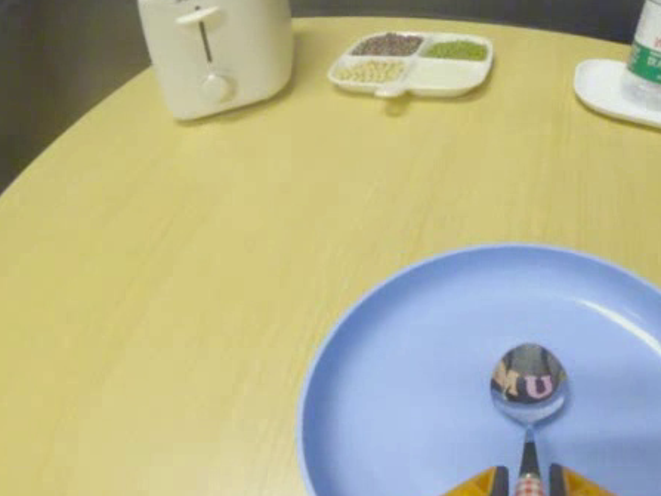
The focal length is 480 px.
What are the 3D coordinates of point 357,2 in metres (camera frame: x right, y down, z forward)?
(-0.001, -0.454, 0.708)

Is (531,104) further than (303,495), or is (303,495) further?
(531,104)

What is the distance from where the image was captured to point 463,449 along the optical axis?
0.643 ft

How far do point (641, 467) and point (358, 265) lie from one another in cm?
20.6

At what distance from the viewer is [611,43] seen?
53.3 cm

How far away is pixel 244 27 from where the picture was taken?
1.284 feet

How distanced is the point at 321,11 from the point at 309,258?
0.64 meters

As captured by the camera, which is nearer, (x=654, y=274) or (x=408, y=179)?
(x=654, y=274)

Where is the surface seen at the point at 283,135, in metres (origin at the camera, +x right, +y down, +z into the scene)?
(-0.048, -0.112, 0.427)

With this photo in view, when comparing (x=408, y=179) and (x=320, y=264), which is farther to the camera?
(x=408, y=179)

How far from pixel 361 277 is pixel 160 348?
13.8 centimetres

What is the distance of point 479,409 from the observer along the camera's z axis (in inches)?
8.20

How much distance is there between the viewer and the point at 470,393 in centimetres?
21.5

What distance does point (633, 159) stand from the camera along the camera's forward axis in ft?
1.11

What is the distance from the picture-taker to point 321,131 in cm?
42.1

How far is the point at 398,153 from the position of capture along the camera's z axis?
1.248ft

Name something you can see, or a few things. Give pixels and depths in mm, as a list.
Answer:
- blue plate (410,399): 220 mm
- spoon (528,384): 192 mm

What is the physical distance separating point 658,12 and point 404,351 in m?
0.40
